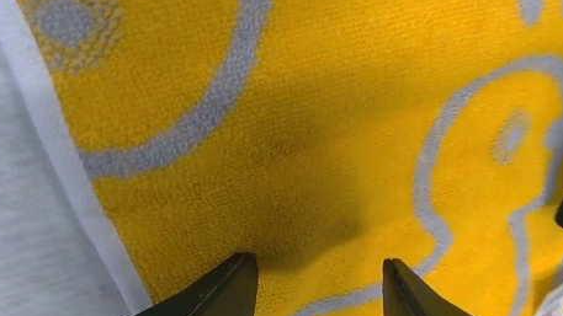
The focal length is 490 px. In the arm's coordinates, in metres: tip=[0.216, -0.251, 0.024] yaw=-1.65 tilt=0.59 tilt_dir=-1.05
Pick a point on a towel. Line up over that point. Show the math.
Towel: at (325, 95)
Spot straight below the gripper: (302, 249)
Gap right in the image: about 0.008 m
Gap up in the image: about 0.051 m
Image right, in the arm's axes = (cos(yaw), sin(yaw)) = (cos(-1.65), sin(-1.65)) = (-0.079, -0.997)
Image up, in the arm's axes = (-sin(yaw), cos(yaw)) = (0.997, -0.079)
Move = gap right * image right + gap up * image up = 0.008 * (-0.079, -0.997) + 0.051 * (0.997, -0.079) = (0.050, -0.012) m
New position = tip + move = (0.216, -0.251) + (0.050, -0.012) = (0.266, -0.263) m
Length of the move = sqrt(0.050^2 + (-0.012)^2) = 0.051 m
Lined up before moving (within 0.02 m)? 0.051 >= 0.02, so no
